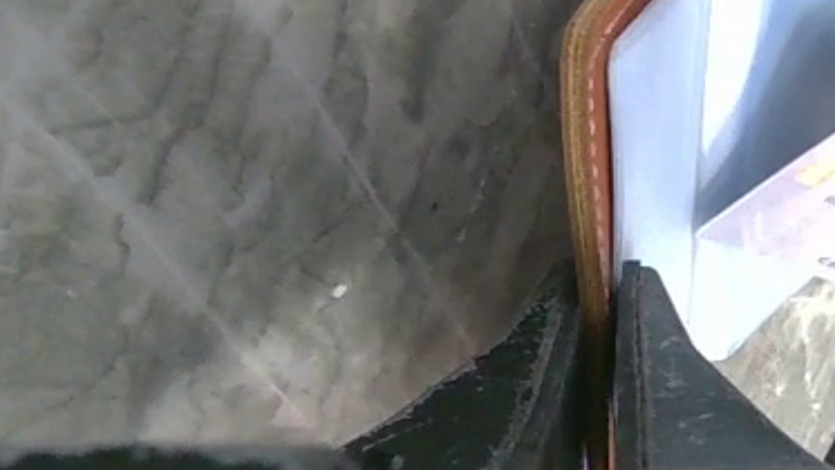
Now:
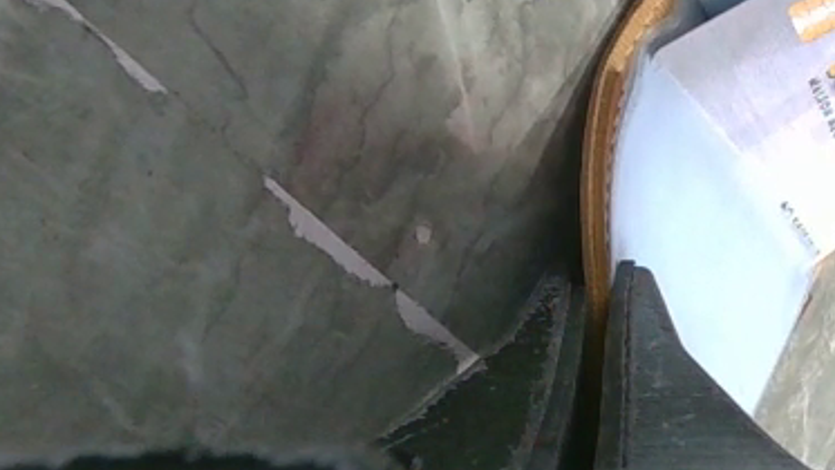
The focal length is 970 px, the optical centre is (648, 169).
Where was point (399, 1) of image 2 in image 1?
[199, 360]
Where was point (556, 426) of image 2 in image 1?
on the gripper
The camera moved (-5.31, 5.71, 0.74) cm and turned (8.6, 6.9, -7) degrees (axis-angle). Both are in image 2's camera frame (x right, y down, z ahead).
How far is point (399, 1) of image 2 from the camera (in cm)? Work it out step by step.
Match in image 1: (199, 360)
Lens distortion: small
Corrected for the turn = (199, 360) rotated by (-8.6, -6.9, 7) degrees = (-6, 465)
Disparity in y = 465 − 1 = 464 px
Pixels from centre = 465 − 169 = 296 px
Depth = (focal length × move down − pixels from centre × move ahead) / disparity = (970 × 5.71 − 296 × 0.74) / 464 = (5538.7 − 219.04) / 464 = 5319.66 / 464 = 11.5 cm
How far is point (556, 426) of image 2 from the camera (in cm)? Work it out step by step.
Match in image 1: it moves with the camera, so can't triangulate
Depth by eye ≈ 8.5 cm
